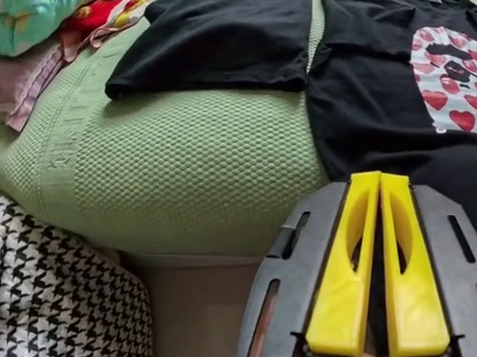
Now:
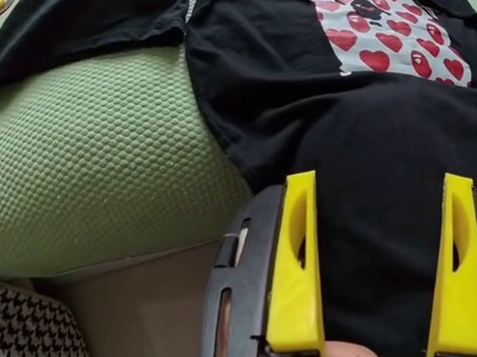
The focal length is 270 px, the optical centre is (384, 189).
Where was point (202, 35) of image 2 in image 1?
[320, 86]
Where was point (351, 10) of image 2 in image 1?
[444, 72]
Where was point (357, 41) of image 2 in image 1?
[448, 101]
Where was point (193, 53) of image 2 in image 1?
[312, 100]
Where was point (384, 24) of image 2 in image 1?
[472, 86]
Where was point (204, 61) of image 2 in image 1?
[321, 107]
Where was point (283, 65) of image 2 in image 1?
[385, 118]
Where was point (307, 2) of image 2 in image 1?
[406, 64]
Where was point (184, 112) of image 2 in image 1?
[303, 147]
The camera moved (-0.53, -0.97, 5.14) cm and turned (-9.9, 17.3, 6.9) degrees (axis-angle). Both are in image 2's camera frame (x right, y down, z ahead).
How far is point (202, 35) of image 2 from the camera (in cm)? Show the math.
In image 1: (320, 86)
Lens distortion: too large to triangulate
Estimated depth ≈ 24.3 cm
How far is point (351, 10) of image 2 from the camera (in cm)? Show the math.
In image 1: (444, 72)
Lens distortion: too large to triangulate
Estimated depth ≈ 36.5 cm
